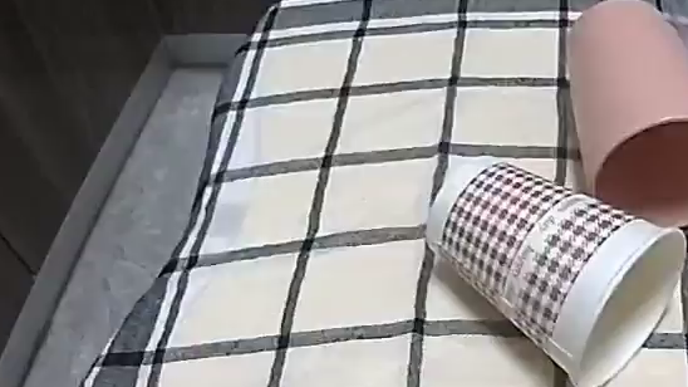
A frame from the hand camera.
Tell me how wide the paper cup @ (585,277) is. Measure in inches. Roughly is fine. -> about 2 in
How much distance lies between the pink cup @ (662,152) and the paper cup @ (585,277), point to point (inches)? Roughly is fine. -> about 5 in
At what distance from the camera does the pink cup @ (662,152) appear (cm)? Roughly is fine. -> about 37 cm
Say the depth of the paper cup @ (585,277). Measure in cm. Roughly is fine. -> about 28 cm
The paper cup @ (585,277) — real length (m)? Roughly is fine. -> about 0.11 m
